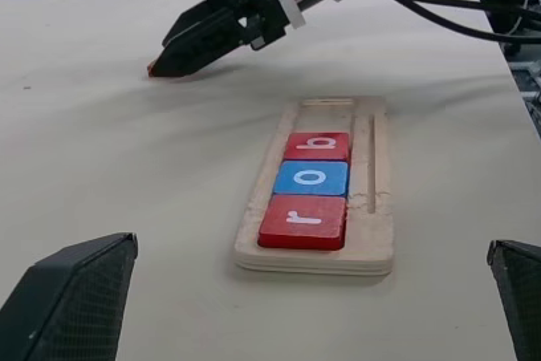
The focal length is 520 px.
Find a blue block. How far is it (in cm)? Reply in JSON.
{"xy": [300, 178], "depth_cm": 23.1}
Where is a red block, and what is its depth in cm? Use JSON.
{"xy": [300, 222], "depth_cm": 20.2}
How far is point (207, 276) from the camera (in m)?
0.20
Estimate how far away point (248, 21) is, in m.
0.36
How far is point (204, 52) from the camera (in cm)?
37.0
